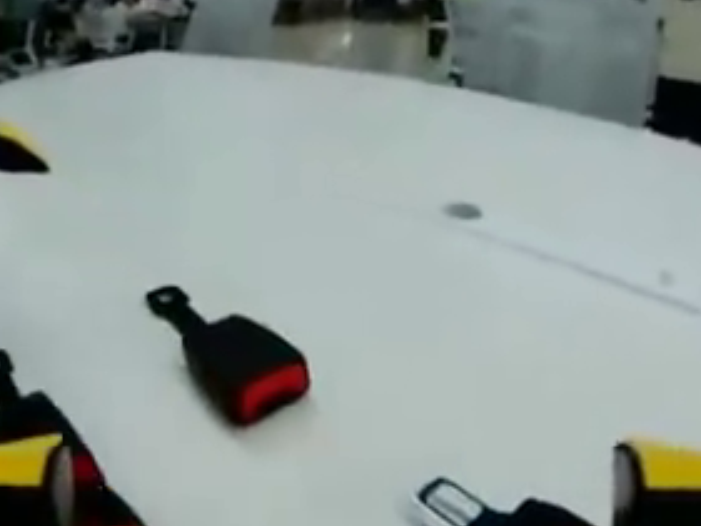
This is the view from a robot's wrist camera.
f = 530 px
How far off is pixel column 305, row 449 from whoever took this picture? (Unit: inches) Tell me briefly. Roughly 10.4 inches from the viewpoint.
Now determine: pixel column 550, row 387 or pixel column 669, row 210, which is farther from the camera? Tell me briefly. Pixel column 669, row 210, I'd say.
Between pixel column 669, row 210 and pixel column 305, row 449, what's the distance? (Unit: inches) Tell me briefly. Close to 20.5 inches.
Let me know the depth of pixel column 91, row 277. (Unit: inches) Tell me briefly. Maybe 15.7 inches.
